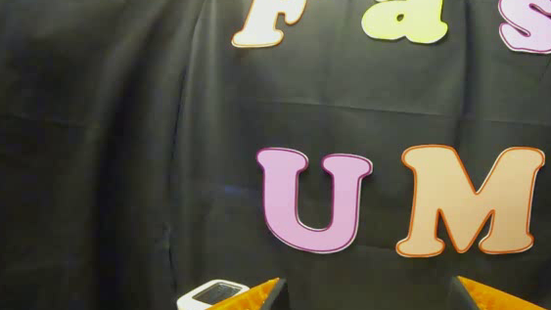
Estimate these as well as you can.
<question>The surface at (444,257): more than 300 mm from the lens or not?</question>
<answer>Yes.</answer>
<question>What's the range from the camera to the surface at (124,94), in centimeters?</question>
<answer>About 80.9 cm.</answer>
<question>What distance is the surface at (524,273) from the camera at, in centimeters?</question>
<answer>About 54.2 cm.</answer>
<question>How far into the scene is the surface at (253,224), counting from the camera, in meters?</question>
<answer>About 0.847 m.</answer>
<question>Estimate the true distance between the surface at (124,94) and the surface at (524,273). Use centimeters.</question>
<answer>About 119.0 cm.</answer>
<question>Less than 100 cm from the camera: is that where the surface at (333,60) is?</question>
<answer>Yes.</answer>
